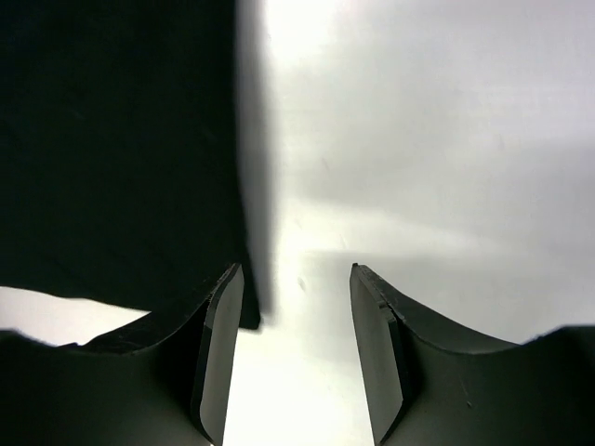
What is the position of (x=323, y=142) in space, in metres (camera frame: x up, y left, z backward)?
(0.037, -0.014, -0.170)

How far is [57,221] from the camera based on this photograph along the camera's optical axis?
0.227 metres

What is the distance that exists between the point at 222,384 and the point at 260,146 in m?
0.110

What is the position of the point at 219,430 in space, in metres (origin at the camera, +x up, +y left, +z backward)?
(-0.063, 0.022, -0.109)

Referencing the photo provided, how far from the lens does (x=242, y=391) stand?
0.235 m

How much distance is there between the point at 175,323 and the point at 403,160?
0.121 meters

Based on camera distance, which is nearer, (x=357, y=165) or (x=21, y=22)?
(x=357, y=165)

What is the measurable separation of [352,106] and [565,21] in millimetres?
82

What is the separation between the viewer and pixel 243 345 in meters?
0.222

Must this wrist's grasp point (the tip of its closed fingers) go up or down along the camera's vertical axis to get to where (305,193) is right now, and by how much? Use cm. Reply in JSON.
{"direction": "up", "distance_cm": 3.4}

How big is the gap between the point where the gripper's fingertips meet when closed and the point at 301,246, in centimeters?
4.2

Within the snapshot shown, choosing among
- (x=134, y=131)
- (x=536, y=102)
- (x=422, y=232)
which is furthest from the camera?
(x=134, y=131)

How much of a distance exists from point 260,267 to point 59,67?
151 mm

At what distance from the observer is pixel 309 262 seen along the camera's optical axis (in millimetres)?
192

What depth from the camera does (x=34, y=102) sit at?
0.204 meters

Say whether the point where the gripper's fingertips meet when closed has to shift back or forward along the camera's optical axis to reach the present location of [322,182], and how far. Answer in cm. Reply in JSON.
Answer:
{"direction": "forward", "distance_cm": 2.8}

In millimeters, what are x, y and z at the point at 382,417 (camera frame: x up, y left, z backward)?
(-51, -23, -94)

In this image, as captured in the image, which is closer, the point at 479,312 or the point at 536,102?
the point at 536,102

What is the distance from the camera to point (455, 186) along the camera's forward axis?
0.525 feet

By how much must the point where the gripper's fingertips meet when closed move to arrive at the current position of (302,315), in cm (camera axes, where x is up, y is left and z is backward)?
(-3.1, -0.5, -5.4)

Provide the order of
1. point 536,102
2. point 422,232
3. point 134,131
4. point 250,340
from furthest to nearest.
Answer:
point 250,340
point 134,131
point 422,232
point 536,102

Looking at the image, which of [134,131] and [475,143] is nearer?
[475,143]

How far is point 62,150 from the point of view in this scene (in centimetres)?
20.8

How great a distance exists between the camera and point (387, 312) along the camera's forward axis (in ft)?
0.300

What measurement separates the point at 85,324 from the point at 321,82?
23.1 centimetres

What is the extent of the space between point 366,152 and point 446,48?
0.052 m

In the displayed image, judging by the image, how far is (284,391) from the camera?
22.4cm
